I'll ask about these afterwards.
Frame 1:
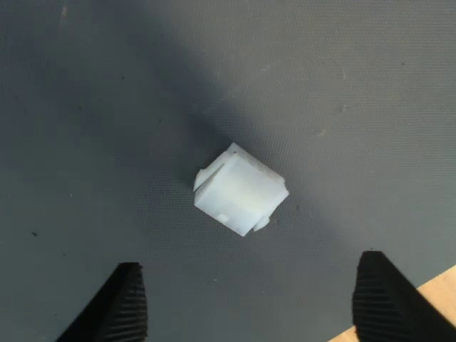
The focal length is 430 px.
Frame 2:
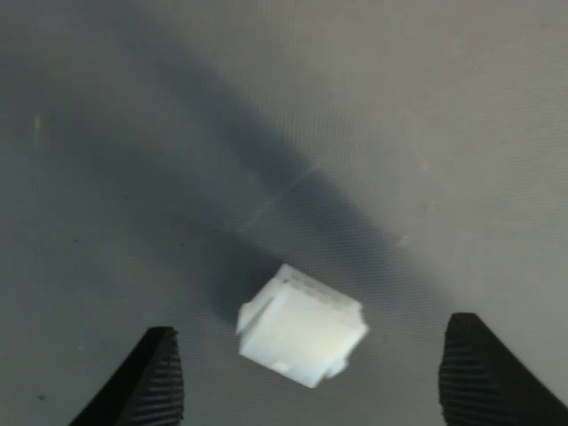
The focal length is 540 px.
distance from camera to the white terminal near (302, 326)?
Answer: 13.4 cm
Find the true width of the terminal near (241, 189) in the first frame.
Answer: 2.8 cm
